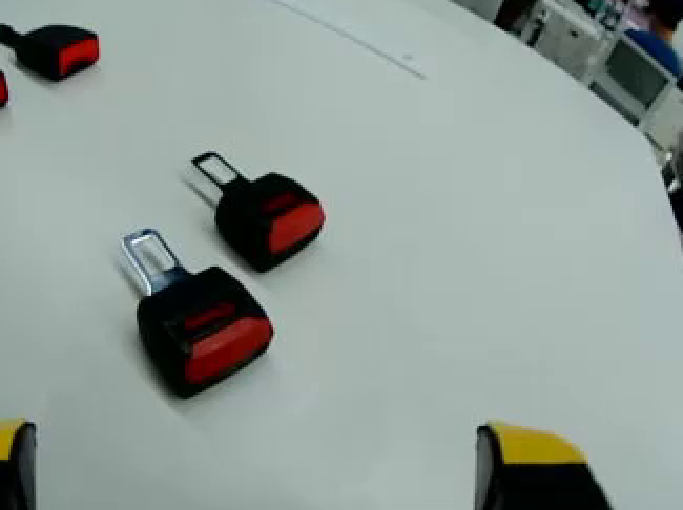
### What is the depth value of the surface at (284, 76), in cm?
45.3 centimeters

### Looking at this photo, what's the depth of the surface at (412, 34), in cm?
74.6 centimeters

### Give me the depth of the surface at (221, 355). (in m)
0.187 meters

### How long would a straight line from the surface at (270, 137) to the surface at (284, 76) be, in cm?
13.4 centimeters

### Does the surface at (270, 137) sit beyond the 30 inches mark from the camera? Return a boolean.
False

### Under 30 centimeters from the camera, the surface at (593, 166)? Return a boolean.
False

